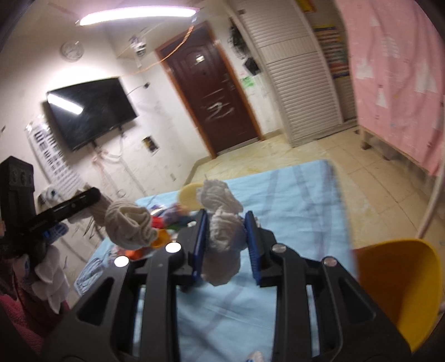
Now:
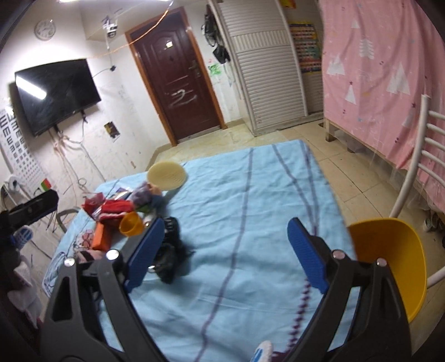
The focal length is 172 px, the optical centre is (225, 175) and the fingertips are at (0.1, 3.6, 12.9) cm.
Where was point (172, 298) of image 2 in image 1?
[185, 304]
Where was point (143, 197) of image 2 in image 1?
[172, 217]
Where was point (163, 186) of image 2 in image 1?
[192, 207]
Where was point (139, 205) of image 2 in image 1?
[169, 224]
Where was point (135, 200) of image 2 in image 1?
[166, 219]
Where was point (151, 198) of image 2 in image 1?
[179, 218]
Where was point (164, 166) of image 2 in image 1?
[194, 188]
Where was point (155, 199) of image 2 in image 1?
[183, 219]
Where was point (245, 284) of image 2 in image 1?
[248, 301]
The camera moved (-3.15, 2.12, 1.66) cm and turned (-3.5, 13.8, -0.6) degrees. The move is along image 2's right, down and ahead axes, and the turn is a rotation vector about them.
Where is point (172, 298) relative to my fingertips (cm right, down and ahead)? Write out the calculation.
Same point in image 1: (185, 304)
Lens distortion: too large to triangulate
Estimated depth ≈ 13.7 cm
Right of the camera ≈ -5.5 cm
Down from the camera ≈ 12.6 cm
From the fingertips = (right, down, depth) - fingertips = (-5.5, 12.6, 13.7) - (0.1, 3.6, 12.9) = (-5.6, 9.0, 0.8) cm
Between the fingers? no
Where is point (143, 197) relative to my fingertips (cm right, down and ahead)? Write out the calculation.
Same point in image 1: (172, 217)
Lens distortion: too large to triangulate
Estimated depth ≈ 24.3 cm
Right of the camera ≈ -12.7 cm
Down from the camera ≈ 3.5 cm
From the fingertips = (right, down, depth) - fingertips = (-12.7, 3.5, 24.3) - (0.1, 3.6, 12.9) = (-12.8, -0.1, 11.4) cm
Between the fingers? no
